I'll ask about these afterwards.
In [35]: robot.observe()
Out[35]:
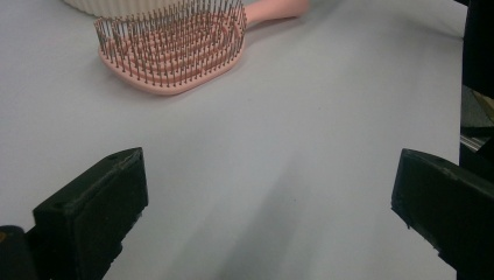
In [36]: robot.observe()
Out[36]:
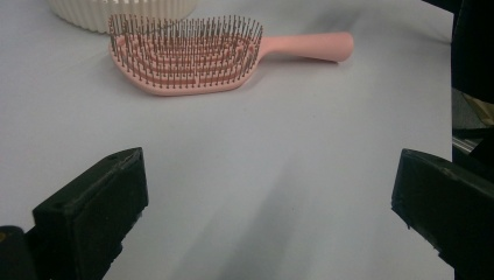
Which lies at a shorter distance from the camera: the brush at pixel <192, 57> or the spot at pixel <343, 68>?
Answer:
Of the brush at pixel <192, 57> and the spot at pixel <343, 68>, the one in front from the camera's view is the brush at pixel <192, 57>.
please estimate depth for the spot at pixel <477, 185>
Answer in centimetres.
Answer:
In this image, the depth of the spot at pixel <477, 185> is roughly 6.5 cm.
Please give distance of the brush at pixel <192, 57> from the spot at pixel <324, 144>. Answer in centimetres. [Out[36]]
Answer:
The brush at pixel <192, 57> and the spot at pixel <324, 144> are 13.2 cm apart.
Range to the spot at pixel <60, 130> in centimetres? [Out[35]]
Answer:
The spot at pixel <60, 130> appears at a camera distance of 15.7 cm.
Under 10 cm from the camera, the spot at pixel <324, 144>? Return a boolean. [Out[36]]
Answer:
false
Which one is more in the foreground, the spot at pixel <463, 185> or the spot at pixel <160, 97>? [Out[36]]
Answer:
Looking at the spot at pixel <463, 185> and the spot at pixel <160, 97>, what sits nearer the lens is the spot at pixel <463, 185>.
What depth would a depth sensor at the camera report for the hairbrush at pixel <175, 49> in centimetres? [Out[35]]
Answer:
From the look of it, the hairbrush at pixel <175, 49> is 20.3 cm from the camera.
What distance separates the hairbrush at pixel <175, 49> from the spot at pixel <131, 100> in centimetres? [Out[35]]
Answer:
Straight-line distance, the hairbrush at pixel <175, 49> to the spot at pixel <131, 100>: 5.5 cm.
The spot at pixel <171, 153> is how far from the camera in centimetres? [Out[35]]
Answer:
Looking through the camera, the spot at pixel <171, 153> is about 16.3 cm away.
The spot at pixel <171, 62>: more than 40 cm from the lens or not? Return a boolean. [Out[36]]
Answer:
false
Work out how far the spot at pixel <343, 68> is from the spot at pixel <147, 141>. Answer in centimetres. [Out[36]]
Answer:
From the spot at pixel <343, 68> to the spot at pixel <147, 141> it is 21.6 cm.
